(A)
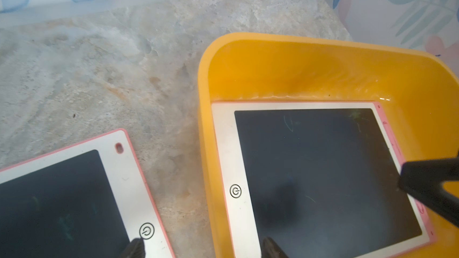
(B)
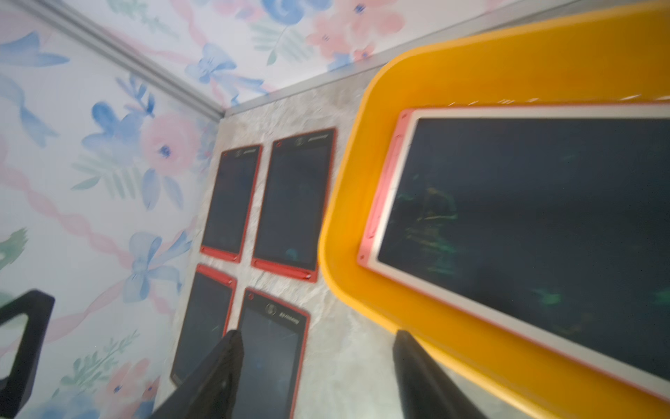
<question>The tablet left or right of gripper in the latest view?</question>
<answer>Right.</answer>
